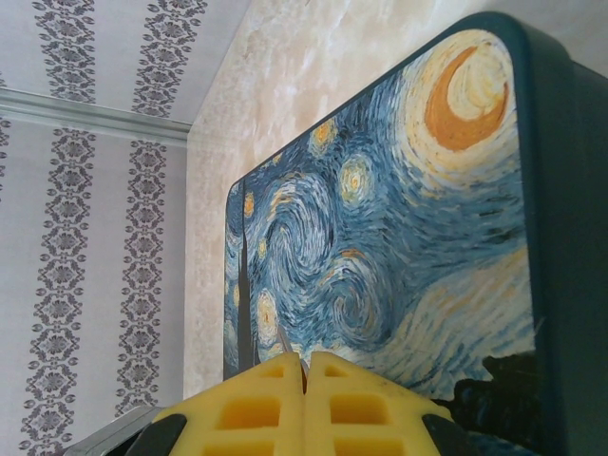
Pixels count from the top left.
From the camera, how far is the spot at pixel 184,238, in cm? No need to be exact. 77 cm
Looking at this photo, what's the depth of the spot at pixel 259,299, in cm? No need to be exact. 16 cm
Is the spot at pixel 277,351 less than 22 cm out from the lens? yes
